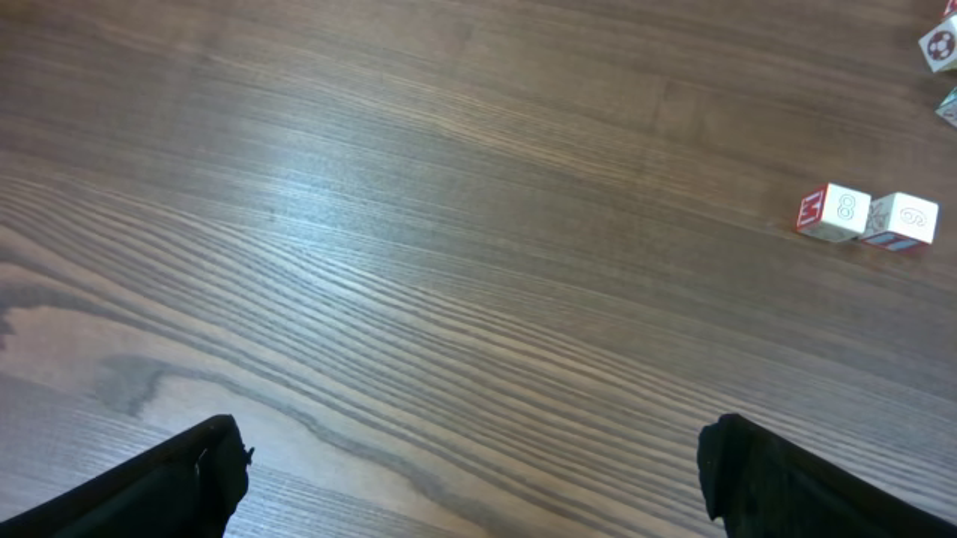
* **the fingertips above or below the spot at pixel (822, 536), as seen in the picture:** Above
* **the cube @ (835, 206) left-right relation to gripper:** Right
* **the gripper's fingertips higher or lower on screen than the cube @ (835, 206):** Lower
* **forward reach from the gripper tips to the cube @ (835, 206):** 25 centimetres
